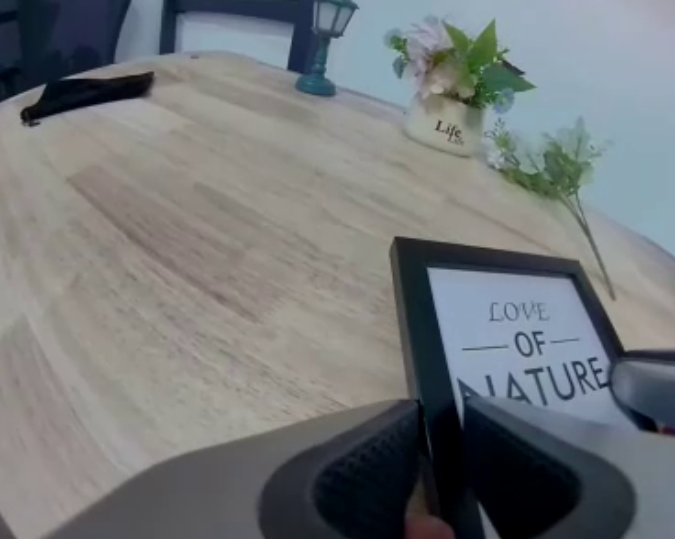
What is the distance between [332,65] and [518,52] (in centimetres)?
61.2

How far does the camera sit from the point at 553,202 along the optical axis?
32.8cm

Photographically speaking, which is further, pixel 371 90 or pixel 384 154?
pixel 371 90

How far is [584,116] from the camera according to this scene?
49.8cm

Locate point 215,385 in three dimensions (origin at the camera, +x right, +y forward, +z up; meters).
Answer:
(-0.056, 0.123, -0.051)

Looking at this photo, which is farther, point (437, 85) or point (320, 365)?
point (437, 85)

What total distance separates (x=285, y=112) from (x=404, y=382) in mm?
376

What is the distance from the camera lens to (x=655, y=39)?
0.837 ft

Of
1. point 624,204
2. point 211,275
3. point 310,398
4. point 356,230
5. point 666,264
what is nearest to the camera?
point 310,398

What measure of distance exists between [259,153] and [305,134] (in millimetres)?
77

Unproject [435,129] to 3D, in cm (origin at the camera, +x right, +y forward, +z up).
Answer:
(12.9, 34.8, 20.3)

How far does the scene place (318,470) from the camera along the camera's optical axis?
0.063 meters

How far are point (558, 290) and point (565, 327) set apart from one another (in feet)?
0.080

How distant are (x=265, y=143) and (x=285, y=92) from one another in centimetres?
22.4

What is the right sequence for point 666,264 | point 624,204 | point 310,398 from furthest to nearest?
point 624,204
point 666,264
point 310,398

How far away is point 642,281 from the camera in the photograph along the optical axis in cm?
22.0

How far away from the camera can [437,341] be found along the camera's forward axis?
11.8cm

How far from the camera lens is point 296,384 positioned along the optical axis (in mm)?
127

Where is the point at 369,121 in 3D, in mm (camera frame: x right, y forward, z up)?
(38, 400, 229)

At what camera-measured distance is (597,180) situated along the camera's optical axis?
1.850 ft

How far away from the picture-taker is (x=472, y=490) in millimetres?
89

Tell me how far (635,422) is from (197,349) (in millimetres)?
244

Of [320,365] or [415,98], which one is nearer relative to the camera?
[320,365]
